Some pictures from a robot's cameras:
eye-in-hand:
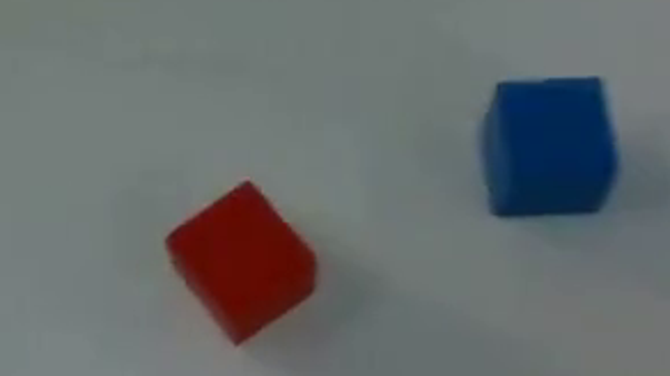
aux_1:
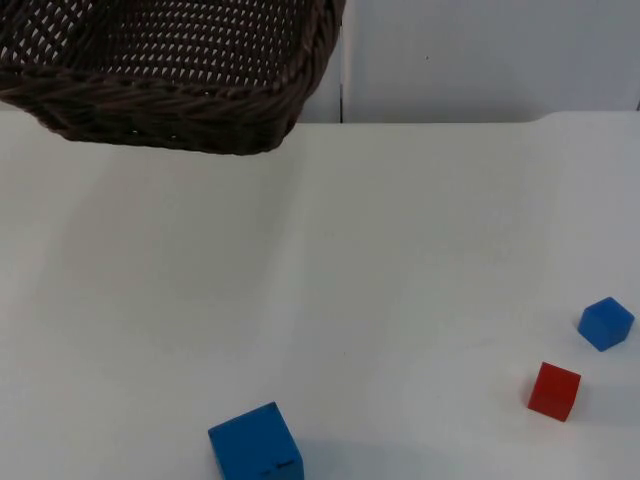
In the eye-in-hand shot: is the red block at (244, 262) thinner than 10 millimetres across No.
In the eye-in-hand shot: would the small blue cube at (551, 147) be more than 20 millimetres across Yes.
